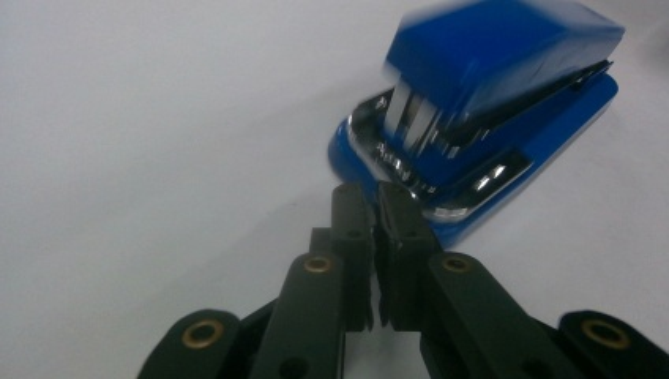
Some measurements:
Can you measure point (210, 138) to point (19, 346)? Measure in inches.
3.1 inches

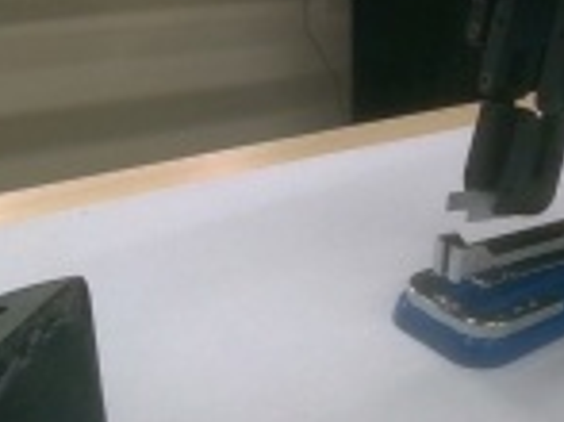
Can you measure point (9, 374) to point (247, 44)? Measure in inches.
61.4 inches

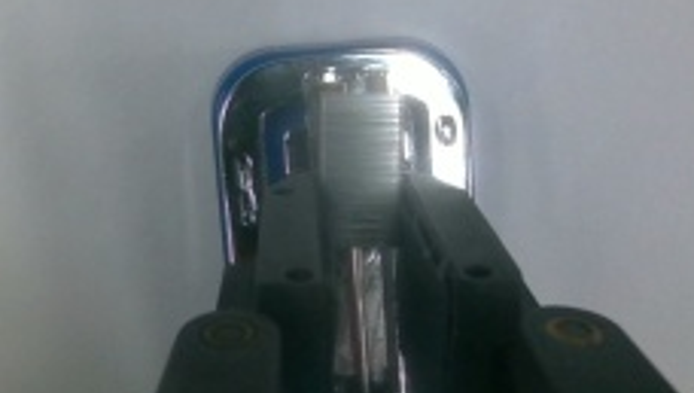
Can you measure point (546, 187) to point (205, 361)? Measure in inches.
4.5 inches

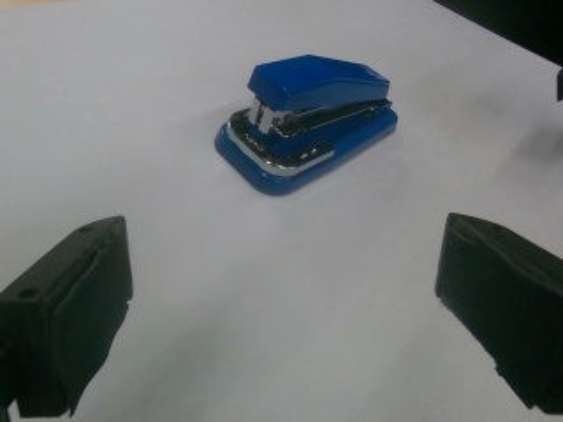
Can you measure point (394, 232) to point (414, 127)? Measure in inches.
4.6 inches

